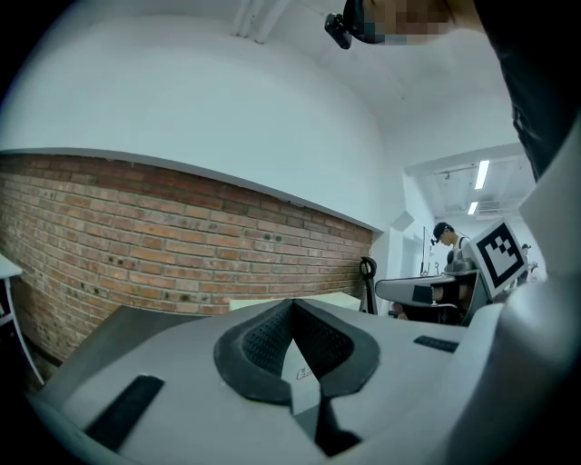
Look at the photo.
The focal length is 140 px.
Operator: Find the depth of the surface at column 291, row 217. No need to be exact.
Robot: Approximately 84 cm
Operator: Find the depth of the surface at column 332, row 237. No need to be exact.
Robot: Approximately 102 cm
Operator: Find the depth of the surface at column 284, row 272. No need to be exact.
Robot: Approximately 80 cm
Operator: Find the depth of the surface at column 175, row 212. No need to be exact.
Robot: Approximately 52 cm
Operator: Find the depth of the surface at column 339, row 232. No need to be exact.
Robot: Approximately 106 cm
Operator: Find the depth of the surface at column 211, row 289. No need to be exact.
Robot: Approximately 59 cm
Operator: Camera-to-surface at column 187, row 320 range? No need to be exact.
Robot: Approximately 47 cm
